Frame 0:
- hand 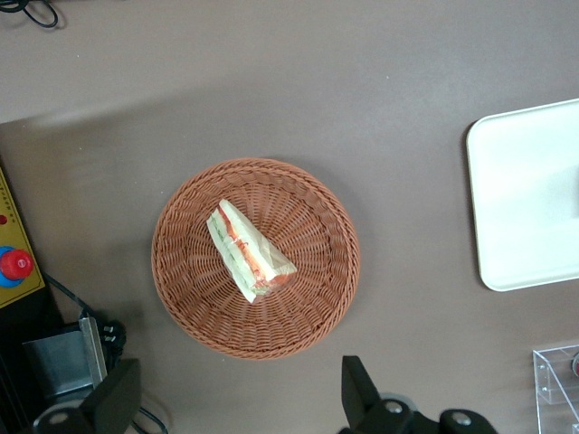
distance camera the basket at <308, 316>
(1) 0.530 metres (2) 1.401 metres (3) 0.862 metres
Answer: 1
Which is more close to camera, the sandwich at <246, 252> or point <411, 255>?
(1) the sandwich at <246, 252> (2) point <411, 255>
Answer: 1
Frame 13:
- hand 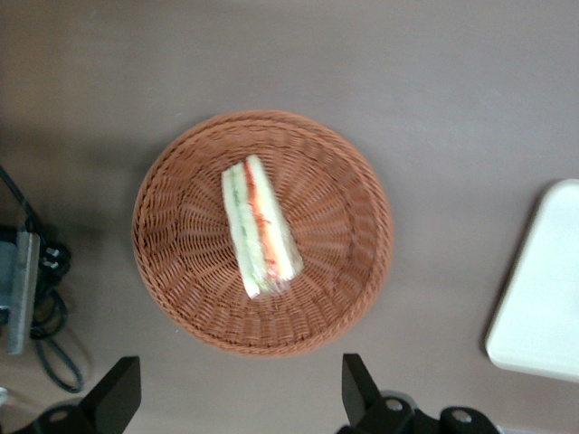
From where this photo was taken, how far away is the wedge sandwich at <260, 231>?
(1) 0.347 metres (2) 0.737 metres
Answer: 1
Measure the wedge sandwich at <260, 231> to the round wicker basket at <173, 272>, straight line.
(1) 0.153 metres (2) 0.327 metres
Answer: 1
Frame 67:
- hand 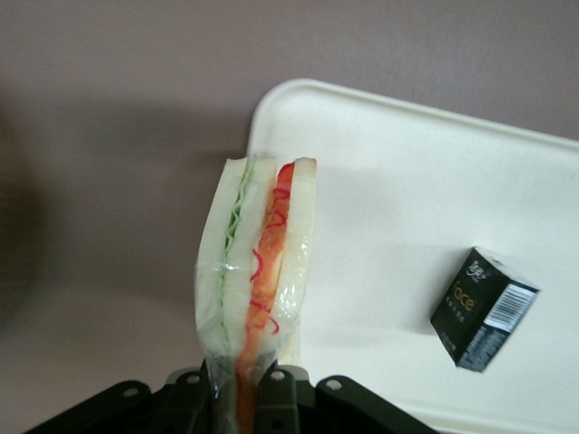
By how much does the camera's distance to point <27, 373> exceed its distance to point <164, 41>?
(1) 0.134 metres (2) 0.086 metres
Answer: 2
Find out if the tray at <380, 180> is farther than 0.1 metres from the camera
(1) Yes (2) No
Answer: 1
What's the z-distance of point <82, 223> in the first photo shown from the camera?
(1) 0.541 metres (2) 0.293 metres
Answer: 1
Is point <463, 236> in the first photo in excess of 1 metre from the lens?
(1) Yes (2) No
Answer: 2
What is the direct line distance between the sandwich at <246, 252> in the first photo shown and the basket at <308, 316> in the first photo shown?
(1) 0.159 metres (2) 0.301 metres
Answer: 1
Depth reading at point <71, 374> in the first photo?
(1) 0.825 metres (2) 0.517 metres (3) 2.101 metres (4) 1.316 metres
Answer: 2
